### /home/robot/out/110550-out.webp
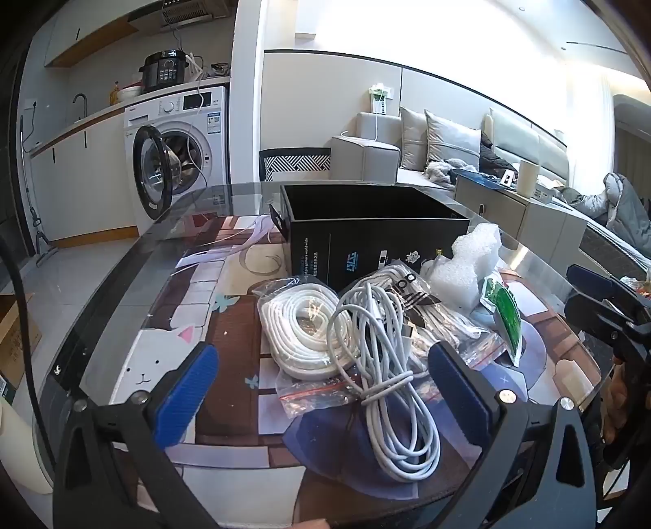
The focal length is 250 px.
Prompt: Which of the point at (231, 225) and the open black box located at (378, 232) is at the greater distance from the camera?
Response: point at (231, 225)

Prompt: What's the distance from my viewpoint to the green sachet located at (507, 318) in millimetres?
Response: 159

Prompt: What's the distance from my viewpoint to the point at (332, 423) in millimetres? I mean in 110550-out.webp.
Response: 125

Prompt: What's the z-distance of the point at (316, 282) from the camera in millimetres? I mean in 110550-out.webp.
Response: 203

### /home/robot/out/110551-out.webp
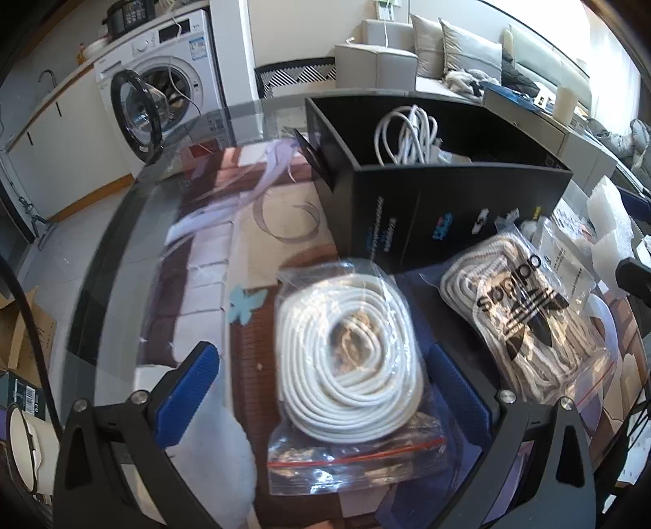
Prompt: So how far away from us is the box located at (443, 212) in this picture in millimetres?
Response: 110

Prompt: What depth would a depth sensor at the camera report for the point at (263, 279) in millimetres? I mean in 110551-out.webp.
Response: 148

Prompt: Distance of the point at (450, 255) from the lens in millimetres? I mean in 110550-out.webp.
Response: 233

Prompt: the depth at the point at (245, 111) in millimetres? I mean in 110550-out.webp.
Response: 1034

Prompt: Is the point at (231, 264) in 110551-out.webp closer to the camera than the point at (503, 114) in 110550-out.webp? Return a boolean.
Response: true

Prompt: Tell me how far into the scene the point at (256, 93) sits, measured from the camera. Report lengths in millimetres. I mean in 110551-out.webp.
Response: 1119

